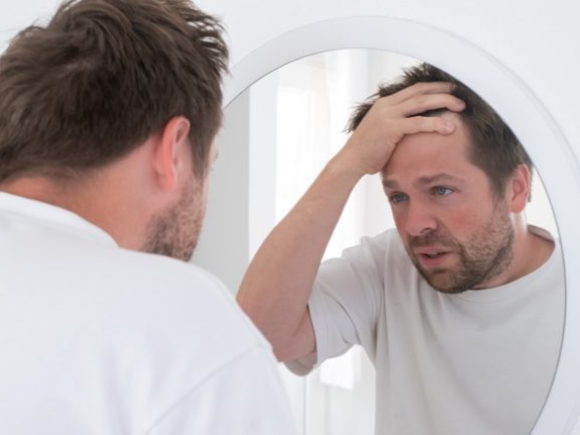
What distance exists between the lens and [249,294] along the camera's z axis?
3.44 ft

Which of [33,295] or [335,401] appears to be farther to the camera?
[335,401]

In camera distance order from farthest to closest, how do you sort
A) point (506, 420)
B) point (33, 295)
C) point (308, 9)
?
point (308, 9) → point (506, 420) → point (33, 295)

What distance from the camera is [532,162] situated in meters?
0.88

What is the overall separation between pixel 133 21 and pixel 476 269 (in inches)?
19.7

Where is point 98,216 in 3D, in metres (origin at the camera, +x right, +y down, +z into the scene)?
(-0.19, 0.00, 0.74)

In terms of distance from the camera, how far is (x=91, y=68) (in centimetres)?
74

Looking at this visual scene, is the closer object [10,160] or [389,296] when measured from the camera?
[10,160]

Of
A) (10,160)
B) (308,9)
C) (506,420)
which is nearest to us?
(10,160)

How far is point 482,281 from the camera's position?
933 mm

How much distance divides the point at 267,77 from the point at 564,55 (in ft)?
1.36

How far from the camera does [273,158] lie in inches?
43.2

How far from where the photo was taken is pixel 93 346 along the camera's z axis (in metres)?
0.58

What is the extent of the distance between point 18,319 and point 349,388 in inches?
21.2

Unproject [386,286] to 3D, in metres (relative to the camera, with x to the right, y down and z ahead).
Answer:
(0.13, 0.09, 1.01)

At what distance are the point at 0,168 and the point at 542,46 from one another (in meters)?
0.63

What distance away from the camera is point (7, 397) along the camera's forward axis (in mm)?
575

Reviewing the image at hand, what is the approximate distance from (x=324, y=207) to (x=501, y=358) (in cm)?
30

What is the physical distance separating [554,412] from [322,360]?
0.31m

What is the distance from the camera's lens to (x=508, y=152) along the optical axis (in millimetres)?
894

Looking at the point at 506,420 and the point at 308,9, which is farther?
the point at 308,9

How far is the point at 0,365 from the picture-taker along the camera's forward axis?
1.90 ft

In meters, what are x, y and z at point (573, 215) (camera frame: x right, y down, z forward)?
(0.32, 0.00, 0.86)
